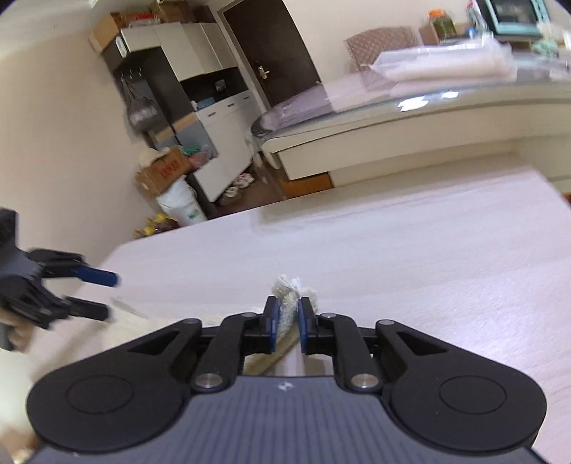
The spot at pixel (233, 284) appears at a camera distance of 24 cm.
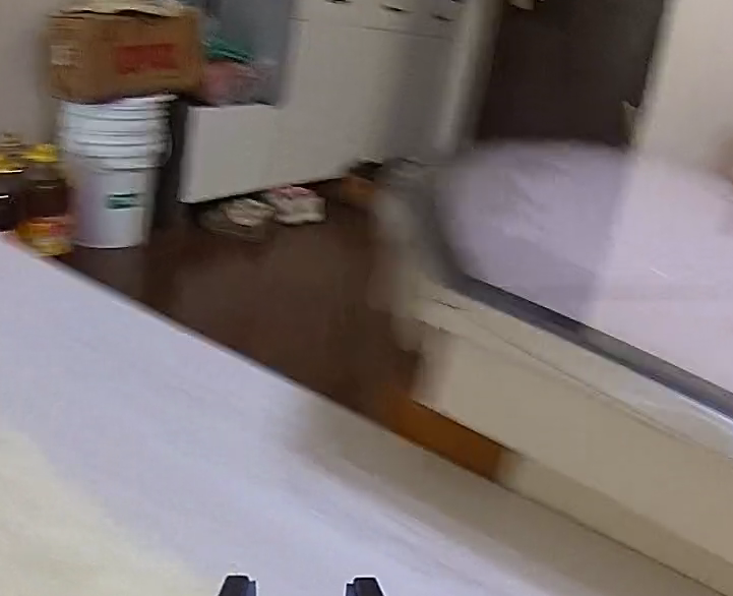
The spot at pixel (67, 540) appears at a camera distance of 26 cm.
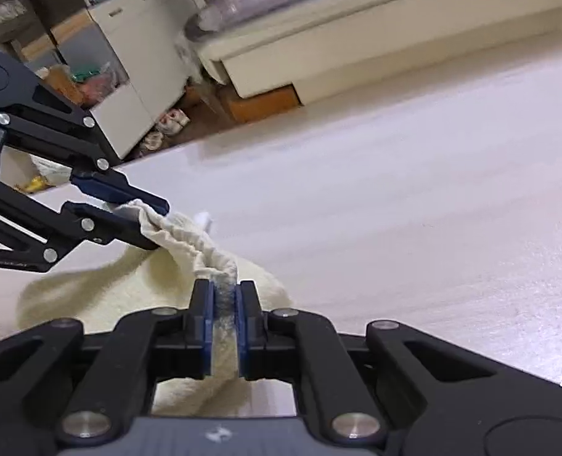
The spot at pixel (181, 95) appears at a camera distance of 279 cm.
